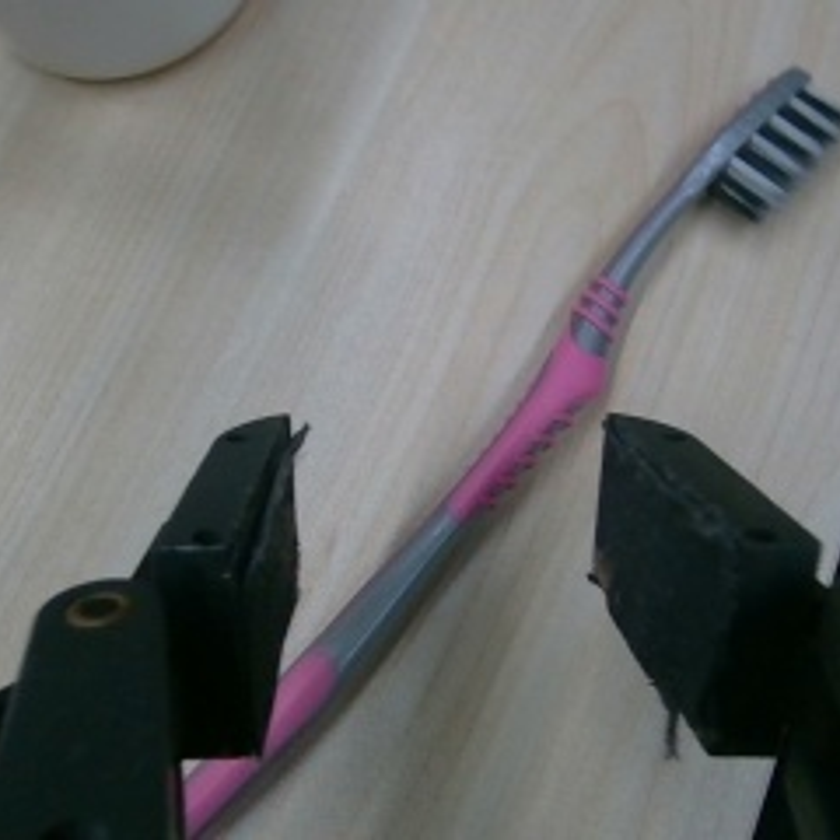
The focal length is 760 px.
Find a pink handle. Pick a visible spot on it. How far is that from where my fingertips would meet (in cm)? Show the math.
Where the fingertips would meet: at (453, 470), depth ≈ 11.4 cm
Pink handle: at (575, 372), depth ≈ 13.5 cm
Forward = object depth − fingertip depth = 13.5 − 11.4 = 2.1 cm
Right of the fingertips ≈ 2.3 cm
Down from the fingertips ≈ -1.6 cm
Total distance = √(forward² + right² + down²) = √(2.1² + 2.3² + (-1.6)²) = 3.5 cm
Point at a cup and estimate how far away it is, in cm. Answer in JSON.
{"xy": [85, 40], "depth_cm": 16.0}
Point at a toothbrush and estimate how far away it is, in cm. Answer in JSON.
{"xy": [778, 134], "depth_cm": 14.0}
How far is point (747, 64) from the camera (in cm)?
15.4
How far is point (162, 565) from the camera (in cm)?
7.2
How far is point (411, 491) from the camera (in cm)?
14.1
